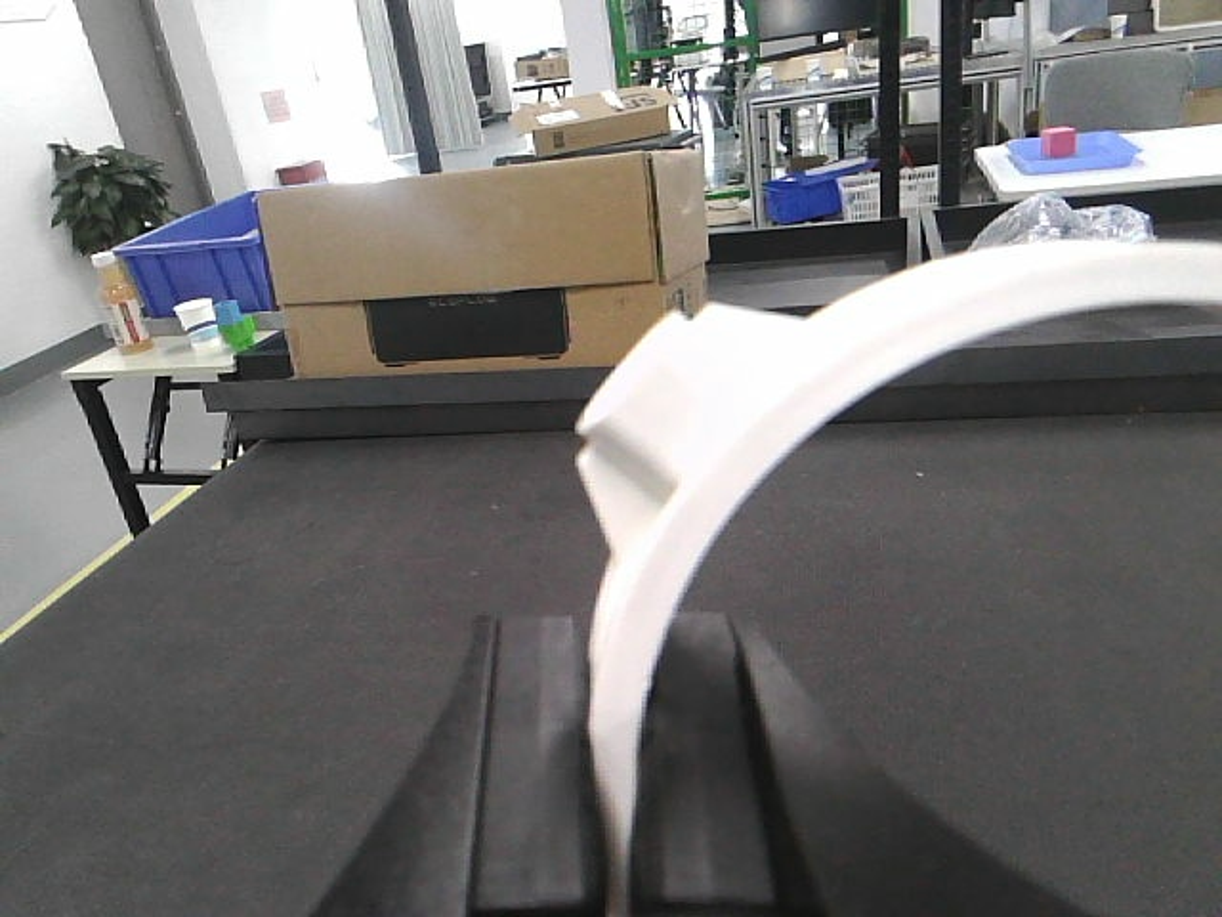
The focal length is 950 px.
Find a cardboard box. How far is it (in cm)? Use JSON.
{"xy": [461, 272], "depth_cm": 102.0}
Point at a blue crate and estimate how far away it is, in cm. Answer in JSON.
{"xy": [205, 253], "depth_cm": 167.5}
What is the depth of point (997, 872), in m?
0.069
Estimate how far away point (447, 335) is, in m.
1.054
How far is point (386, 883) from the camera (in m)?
0.070
